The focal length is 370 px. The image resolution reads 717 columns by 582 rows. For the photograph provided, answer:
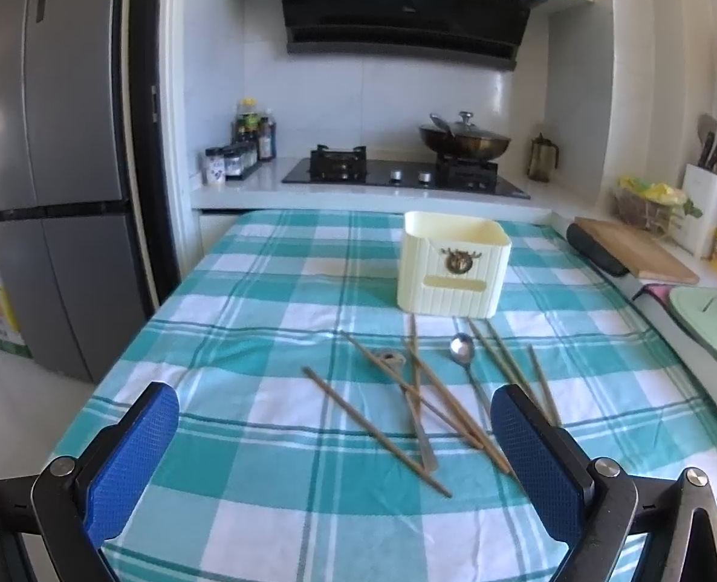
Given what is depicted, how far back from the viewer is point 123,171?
0.851 metres

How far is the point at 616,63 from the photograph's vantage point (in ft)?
2.586

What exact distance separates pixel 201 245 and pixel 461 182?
2.711 feet

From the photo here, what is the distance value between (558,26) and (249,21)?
1251 millimetres

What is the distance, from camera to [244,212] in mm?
993

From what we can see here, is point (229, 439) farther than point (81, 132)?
No

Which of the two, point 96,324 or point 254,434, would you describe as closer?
point 254,434

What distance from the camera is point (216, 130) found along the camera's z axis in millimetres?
1081

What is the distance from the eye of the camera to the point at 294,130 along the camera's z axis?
139.4cm

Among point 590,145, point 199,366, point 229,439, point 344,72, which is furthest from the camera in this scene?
point 344,72

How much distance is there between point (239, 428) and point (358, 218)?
2.195 ft

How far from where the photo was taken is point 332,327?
20.80 inches

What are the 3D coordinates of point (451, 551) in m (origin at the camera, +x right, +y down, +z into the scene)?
(0.080, 0.214, 0.246)

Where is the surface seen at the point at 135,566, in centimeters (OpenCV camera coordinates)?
(-17.5, 22.7, 19.9)

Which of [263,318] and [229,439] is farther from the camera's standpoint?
[263,318]

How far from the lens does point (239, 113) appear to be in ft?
4.125

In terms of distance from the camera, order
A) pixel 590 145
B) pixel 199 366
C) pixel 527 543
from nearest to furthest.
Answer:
pixel 527 543 < pixel 199 366 < pixel 590 145

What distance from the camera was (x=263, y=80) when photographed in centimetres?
128.7

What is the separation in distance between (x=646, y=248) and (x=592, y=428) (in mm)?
580

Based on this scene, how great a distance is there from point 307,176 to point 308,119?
43.6 cm

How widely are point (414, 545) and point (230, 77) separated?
1397 millimetres

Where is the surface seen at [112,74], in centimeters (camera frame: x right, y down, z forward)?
(-64.8, -58.0, 70.8)

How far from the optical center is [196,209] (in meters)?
0.970
